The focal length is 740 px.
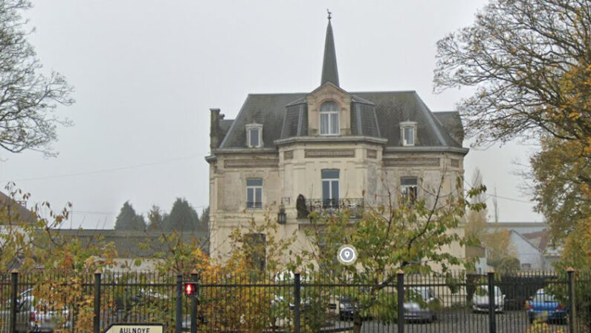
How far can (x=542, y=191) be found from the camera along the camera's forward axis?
125ft

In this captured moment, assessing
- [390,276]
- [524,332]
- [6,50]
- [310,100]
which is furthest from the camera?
[310,100]

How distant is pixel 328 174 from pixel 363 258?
24341mm

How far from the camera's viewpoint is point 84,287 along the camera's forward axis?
16.9 meters

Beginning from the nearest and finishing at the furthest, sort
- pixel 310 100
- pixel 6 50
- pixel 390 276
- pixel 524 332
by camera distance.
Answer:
pixel 390 276, pixel 524 332, pixel 6 50, pixel 310 100

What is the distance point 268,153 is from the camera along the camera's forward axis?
43.0 metres

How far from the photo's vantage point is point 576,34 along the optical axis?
21.8m

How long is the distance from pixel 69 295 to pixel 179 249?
10.1ft

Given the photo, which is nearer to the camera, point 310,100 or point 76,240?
point 76,240

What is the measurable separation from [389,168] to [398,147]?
4.32ft

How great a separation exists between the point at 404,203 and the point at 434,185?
2373 centimetres

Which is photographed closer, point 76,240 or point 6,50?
point 76,240

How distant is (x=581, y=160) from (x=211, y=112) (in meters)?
25.1

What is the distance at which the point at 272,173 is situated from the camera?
4312 cm

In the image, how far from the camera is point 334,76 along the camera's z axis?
44.7m

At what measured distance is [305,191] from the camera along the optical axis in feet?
136

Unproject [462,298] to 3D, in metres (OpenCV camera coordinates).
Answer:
(4.19, 3.30, 18.50)

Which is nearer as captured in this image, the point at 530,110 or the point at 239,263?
the point at 239,263

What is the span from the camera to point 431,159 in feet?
139

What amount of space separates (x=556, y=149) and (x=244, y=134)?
20022mm

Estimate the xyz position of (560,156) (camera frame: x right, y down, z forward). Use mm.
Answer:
(9775, -384, 27266)

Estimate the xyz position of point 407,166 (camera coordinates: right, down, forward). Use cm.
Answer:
(642, 0, 4247)

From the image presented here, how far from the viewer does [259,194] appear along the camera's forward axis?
43.2 meters
